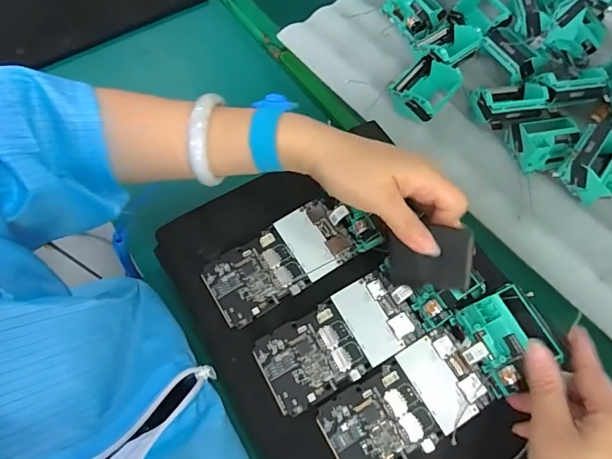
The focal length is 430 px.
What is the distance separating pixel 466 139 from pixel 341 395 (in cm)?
31.2

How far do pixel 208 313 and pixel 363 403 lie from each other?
14.3 cm

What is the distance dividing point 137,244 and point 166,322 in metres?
0.122

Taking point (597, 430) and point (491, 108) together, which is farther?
point (491, 108)

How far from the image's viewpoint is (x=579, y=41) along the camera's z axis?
46.4 cm

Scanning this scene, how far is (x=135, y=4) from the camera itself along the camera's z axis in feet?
1.932

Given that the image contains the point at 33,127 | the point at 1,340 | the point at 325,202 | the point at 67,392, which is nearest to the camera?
the point at 1,340

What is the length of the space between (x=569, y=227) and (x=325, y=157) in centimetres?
28.8

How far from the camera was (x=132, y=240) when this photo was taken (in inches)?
17.50

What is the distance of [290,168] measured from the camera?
0.323m

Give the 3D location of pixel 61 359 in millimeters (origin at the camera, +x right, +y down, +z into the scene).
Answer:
(-135, 72, 252)

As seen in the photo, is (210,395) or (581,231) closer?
(210,395)

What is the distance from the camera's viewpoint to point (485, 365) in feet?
1.101

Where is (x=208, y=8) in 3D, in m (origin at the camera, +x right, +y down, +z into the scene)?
(-0.132, -0.303, 0.588)

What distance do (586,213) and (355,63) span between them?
1.021ft

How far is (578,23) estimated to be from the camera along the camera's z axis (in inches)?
17.90

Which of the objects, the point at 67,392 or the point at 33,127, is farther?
the point at 33,127

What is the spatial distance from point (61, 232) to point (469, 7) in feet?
1.710

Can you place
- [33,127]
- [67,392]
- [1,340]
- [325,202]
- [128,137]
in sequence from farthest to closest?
[325,202] → [128,137] → [33,127] → [67,392] → [1,340]

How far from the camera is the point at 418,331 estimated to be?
35.5 centimetres

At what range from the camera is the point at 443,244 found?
312mm

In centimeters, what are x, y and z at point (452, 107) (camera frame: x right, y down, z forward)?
(17.4, -14.5, 49.7)

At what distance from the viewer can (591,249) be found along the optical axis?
419 millimetres
